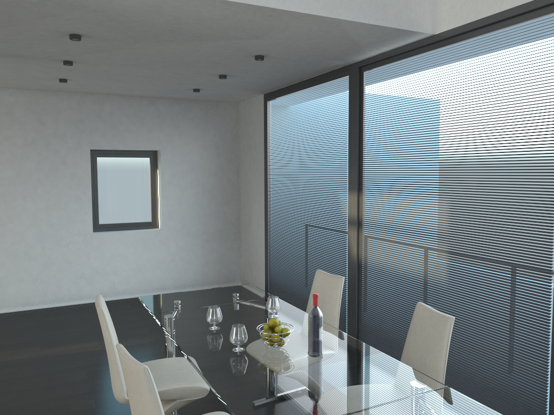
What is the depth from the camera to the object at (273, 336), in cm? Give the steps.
Opposite edges: (256, 328), (293, 328)
True span across the view ≈ 20.3 cm
Span in pixels = 293 - 256 = 37 px
Focal length ≈ 480 px
Distance = focal length * true span / span in pixels = 480 * 20.3 / 37 = 263.4 cm
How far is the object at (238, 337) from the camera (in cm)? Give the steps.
Opposite edges: (238, 323), (238, 352)
True span across the view ≈ 15.5 cm
Span in pixels = 352 - 323 = 29 px
Distance = focal length * true span / span in pixels = 480 * 15.5 / 29 = 256.6 cm
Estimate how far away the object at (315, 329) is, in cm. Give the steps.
Opposite edges: (315, 293), (315, 357)
True span across the view ≈ 33.3 cm
Span in pixels = 357 - 293 = 64 px
Distance = focal length * true span / span in pixels = 480 * 33.3 / 64 = 249.7 cm
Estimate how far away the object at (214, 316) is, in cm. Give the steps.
Opposite edges: (214, 305), (214, 330)
True span across the view ≈ 15.7 cm
Span in pixels = 330 - 305 = 25 px
Distance = focal length * true span / span in pixels = 480 * 15.7 / 25 = 301.4 cm
